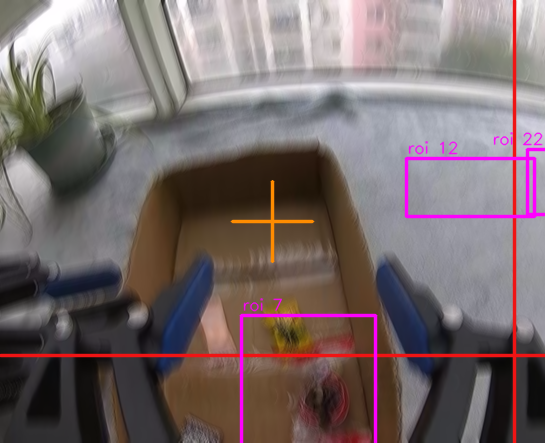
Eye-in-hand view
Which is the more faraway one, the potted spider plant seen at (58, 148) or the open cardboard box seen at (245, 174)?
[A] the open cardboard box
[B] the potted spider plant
B
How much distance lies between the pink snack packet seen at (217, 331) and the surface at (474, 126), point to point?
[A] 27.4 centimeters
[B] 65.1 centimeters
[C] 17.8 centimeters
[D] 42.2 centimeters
D
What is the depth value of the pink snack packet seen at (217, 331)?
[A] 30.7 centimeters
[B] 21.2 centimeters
B
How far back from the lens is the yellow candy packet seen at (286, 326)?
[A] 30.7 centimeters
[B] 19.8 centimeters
B
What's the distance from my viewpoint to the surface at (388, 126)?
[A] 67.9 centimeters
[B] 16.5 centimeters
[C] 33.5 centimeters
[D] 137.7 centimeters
C
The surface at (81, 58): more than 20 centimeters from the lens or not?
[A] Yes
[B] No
A
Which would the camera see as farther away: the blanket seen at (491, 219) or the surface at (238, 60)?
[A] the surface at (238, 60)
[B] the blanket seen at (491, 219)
A
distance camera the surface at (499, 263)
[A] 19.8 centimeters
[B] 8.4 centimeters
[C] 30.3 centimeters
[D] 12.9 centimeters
A
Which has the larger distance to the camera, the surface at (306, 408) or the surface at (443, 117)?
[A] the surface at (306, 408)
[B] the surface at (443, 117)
B
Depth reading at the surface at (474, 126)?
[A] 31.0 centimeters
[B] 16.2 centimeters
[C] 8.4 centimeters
A
